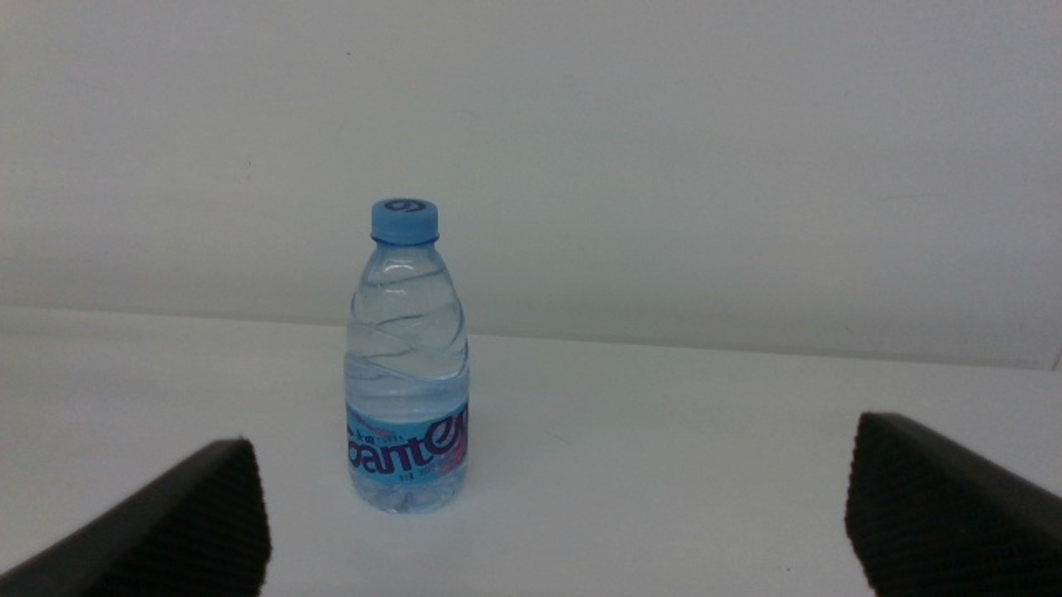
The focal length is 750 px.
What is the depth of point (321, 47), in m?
0.567
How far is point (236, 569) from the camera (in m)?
0.109
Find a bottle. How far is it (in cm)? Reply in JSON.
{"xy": [407, 345], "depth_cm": 36.3}
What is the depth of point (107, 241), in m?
0.636
